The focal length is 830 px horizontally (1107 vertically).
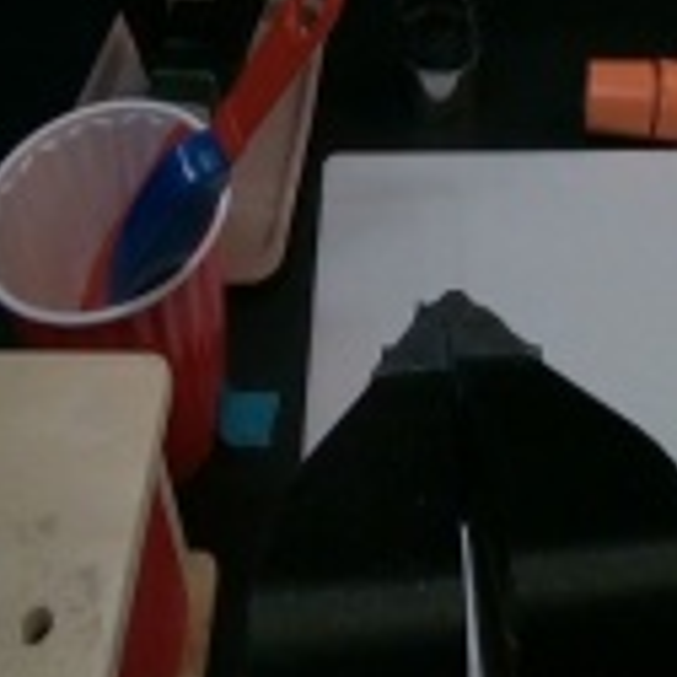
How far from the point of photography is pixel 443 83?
48.3cm

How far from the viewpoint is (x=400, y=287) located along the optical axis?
0.424 metres

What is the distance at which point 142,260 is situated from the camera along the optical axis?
290 mm

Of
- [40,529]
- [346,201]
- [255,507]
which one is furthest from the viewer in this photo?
[346,201]

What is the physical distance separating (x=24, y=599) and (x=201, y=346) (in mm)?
110

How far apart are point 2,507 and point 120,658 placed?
0.158 feet

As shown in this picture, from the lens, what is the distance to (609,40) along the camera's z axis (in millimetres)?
526

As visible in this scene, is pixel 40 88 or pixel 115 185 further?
pixel 40 88

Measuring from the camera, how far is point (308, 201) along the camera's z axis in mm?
464

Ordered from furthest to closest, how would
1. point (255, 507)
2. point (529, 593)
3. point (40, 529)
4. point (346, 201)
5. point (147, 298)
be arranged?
point (346, 201), point (255, 507), point (147, 298), point (40, 529), point (529, 593)

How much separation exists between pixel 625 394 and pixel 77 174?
9.80 inches

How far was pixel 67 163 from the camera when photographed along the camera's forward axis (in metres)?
0.326

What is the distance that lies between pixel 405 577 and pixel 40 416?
0.198 meters

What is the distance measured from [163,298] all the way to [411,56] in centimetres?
25.1

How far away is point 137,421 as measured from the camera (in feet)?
0.840

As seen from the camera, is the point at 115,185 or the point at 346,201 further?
the point at 346,201

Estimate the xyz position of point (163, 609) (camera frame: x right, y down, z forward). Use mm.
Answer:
(-56, 65, 284)

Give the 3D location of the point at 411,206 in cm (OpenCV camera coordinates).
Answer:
(4.0, -5.4, 45.3)

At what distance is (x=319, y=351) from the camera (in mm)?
406

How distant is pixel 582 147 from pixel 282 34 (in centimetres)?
24.2

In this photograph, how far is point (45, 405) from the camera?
0.261 meters

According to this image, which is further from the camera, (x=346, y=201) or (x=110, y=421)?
(x=346, y=201)

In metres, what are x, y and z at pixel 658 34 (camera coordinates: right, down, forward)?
(0.214, -0.152, 0.524)
